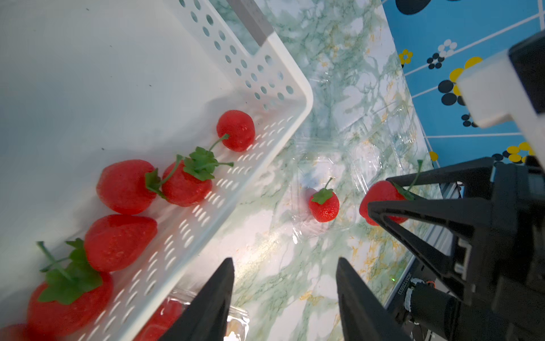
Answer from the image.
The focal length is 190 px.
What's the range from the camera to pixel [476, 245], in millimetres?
Depth: 111 mm.
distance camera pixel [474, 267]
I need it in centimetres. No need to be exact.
11 cm from the camera.
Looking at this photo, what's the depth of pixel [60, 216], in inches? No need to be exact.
Maybe 6 in.
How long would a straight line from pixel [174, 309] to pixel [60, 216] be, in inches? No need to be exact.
Around 4 in.
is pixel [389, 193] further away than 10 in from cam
no
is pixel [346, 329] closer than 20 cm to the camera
yes
